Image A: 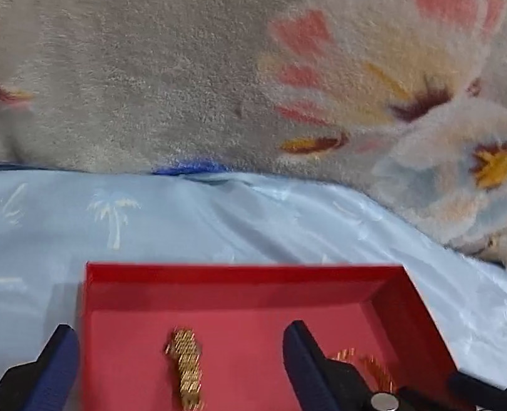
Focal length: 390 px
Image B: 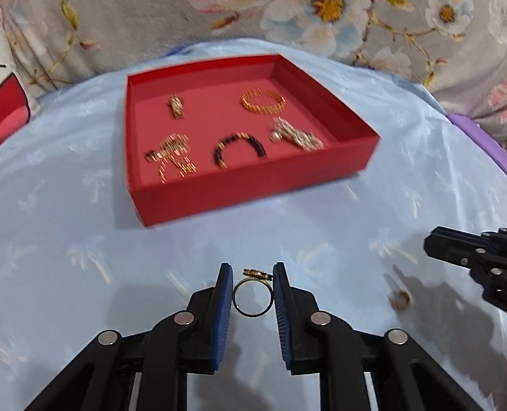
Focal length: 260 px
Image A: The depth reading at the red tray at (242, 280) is 9.9 in.
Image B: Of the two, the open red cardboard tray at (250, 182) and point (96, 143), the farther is point (96, 143).
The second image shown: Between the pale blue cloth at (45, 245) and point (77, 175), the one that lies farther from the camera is point (77, 175).
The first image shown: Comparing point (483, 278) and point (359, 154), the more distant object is point (483, 278).
